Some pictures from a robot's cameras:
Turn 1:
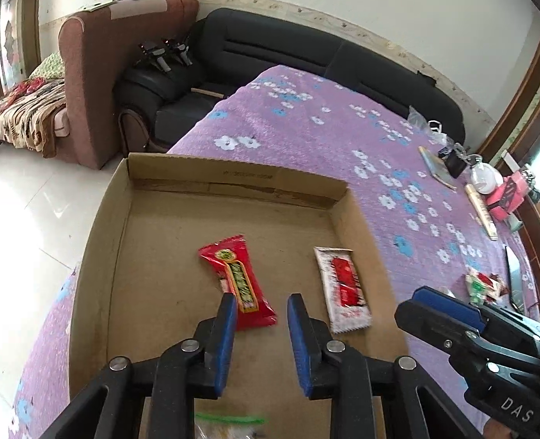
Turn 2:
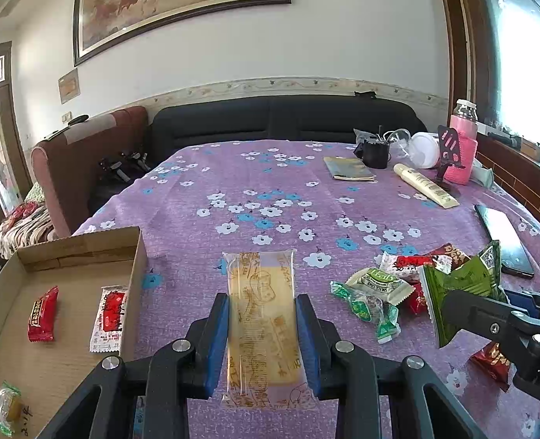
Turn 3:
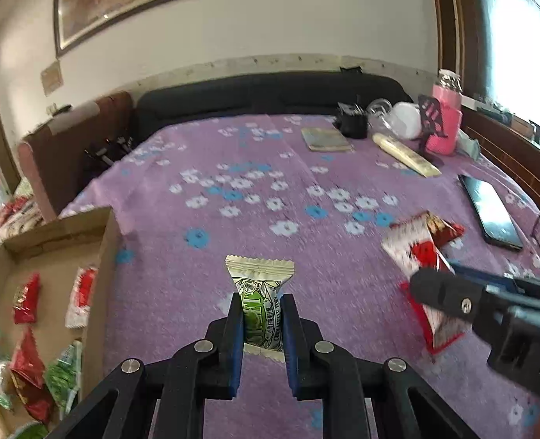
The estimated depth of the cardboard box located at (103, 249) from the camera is 17.1 centimeters.
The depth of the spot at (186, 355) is 6.8 centimeters.
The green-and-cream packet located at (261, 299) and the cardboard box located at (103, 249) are 15.9 centimeters apart.
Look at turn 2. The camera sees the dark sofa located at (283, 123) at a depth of 135.5 centimeters.
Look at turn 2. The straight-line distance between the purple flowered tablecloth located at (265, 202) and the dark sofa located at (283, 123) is 116.2 centimeters.
